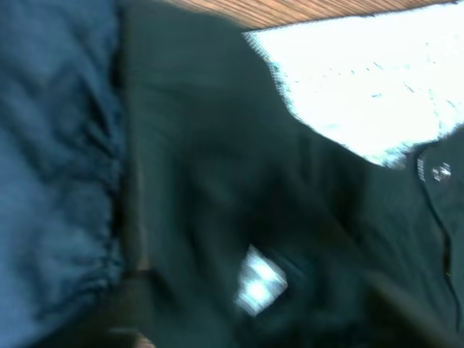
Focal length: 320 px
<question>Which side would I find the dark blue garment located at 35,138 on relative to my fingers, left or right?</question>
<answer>Left</answer>
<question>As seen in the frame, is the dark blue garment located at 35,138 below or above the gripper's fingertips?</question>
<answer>Above</answer>
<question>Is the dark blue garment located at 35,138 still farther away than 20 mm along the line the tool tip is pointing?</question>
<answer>Yes</answer>
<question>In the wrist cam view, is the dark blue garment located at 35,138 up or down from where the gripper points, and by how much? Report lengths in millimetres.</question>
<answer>Up: 33 mm</answer>
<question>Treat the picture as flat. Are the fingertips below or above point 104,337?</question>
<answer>Above</answer>
